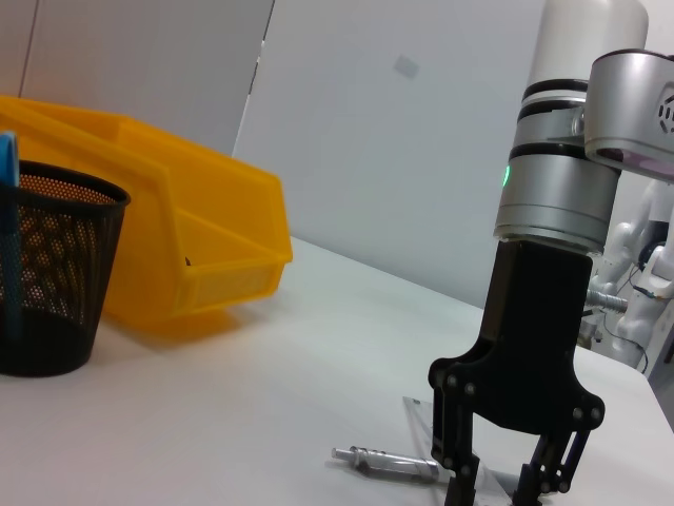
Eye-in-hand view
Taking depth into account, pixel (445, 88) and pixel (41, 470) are 26.2 inches apart.
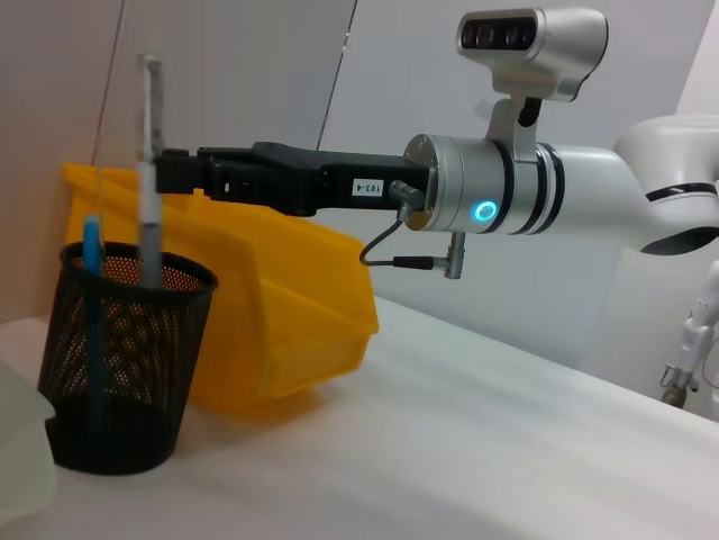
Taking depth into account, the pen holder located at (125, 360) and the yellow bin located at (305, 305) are 8.4 inches apart.
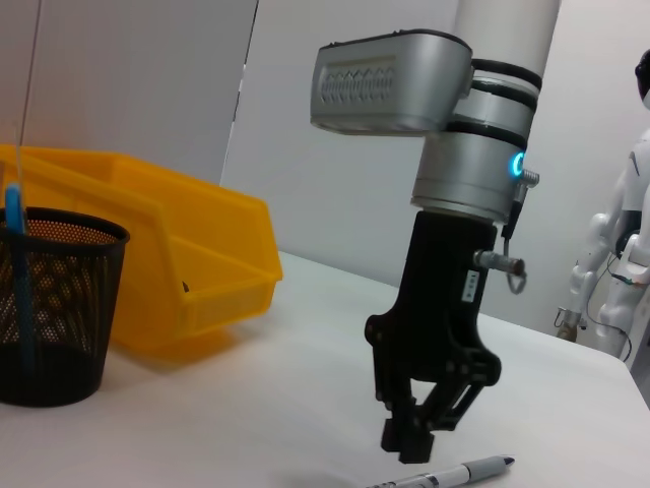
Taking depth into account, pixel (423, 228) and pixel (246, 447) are 6.9 inches apart.
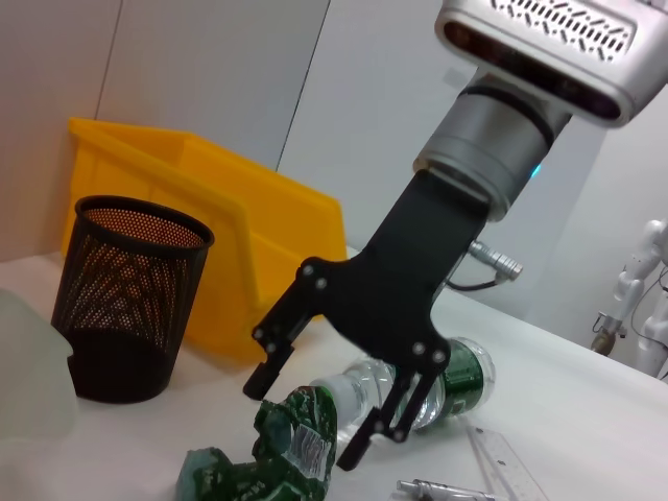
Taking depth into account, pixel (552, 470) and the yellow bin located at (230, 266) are 11.2 inches apart.
